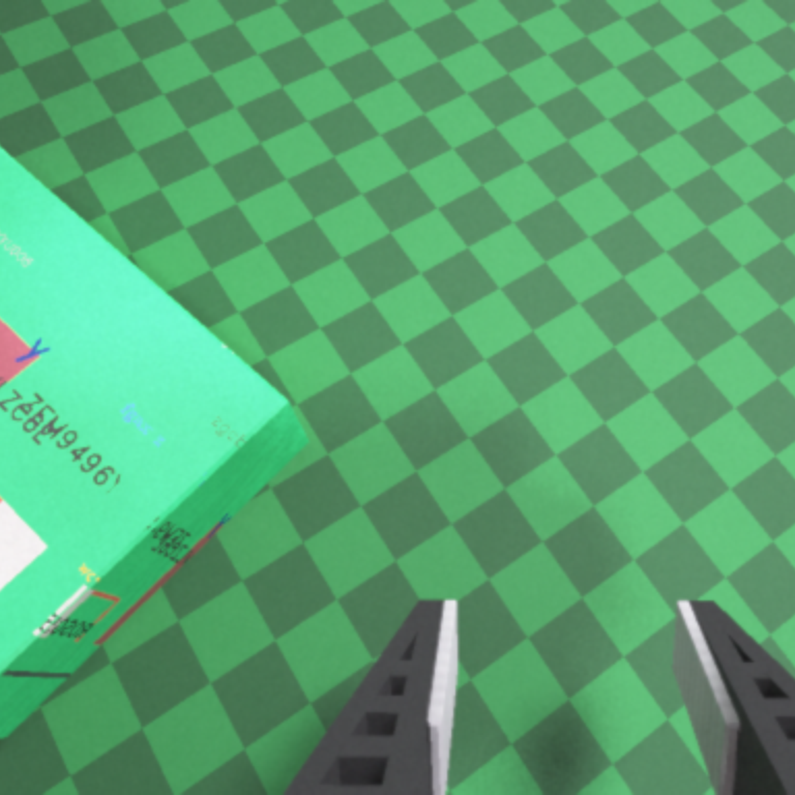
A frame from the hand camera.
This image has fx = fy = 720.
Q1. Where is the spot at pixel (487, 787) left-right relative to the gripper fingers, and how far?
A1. left 0.014 m

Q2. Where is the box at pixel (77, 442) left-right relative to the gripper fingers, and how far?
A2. left 0.093 m

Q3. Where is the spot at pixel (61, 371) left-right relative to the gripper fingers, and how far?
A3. left 0.099 m

